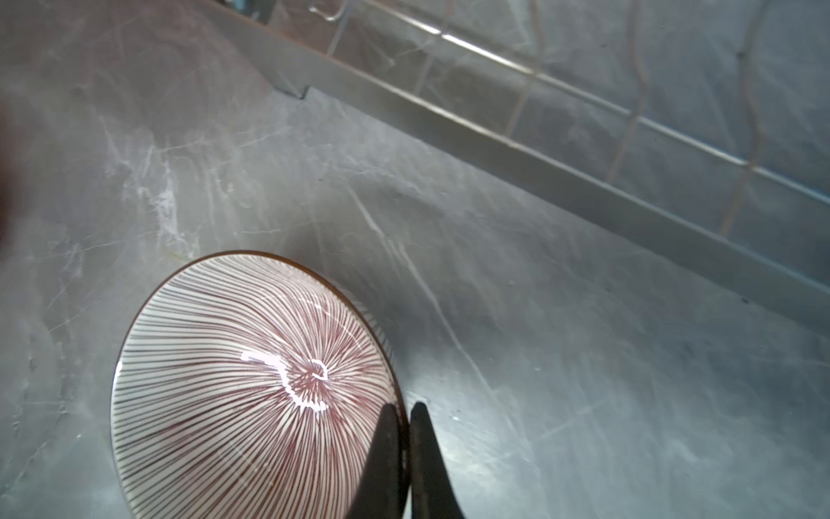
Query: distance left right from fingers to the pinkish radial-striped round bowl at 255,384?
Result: Around 7.3 centimeters to the left.
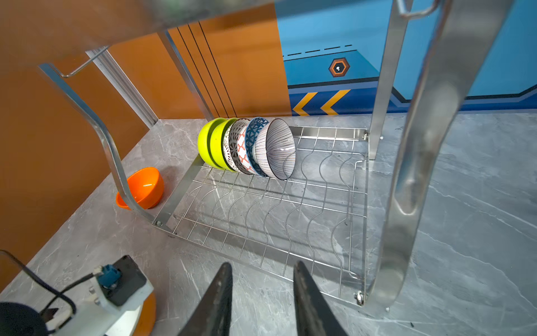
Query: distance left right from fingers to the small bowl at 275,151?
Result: Around 2.4 centimeters to the right.
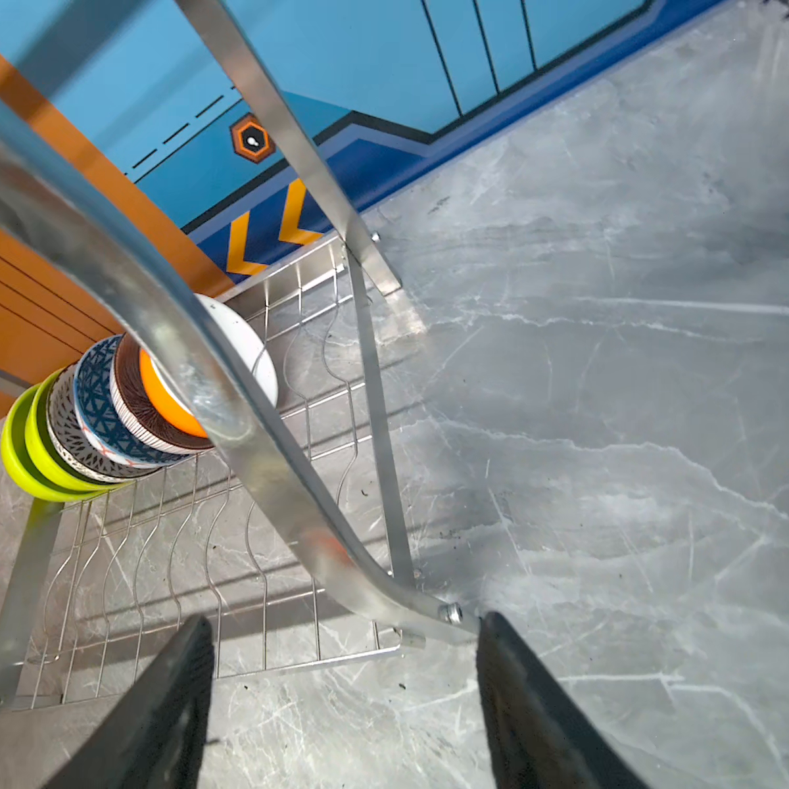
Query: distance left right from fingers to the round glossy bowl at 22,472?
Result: Around 27.4 centimeters to the left.
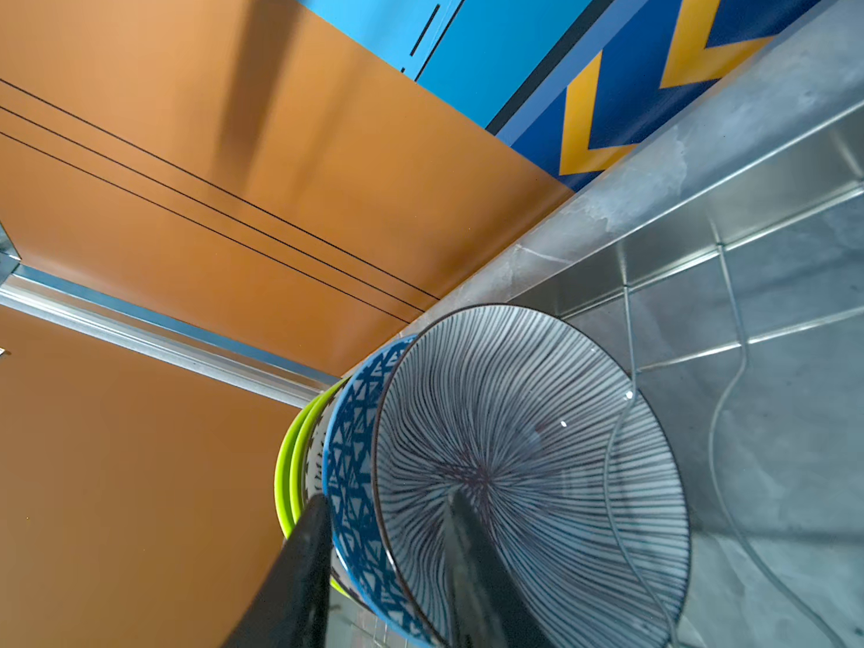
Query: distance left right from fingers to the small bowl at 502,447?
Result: Around 4.8 centimeters to the right.
